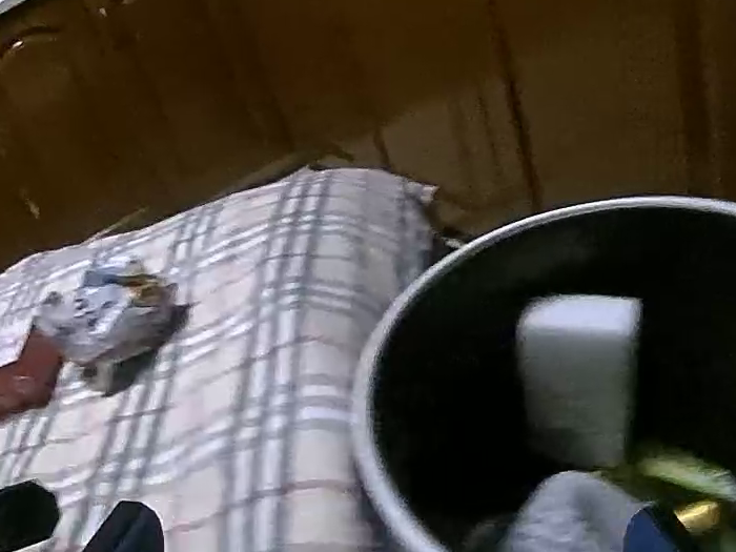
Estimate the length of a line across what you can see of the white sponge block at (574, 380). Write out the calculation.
Actual size ≈ 4.6 cm
Edges: (518, 377), (633, 385)
Apparent size = √((633 − 518)² + (385 − 377)²) = 115 px
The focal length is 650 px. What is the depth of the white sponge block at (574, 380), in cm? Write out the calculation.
Depth = focal length × actual size / apparent size = 650 × 4.6 / 115 = 26.0 cm
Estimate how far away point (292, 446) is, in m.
0.22
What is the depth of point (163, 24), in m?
1.26
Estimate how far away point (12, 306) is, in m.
0.43
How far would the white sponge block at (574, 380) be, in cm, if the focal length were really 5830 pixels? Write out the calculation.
Depth = focal length × actual size / apparent size = 5830 × 4.6 / 115 = 233.2 cm
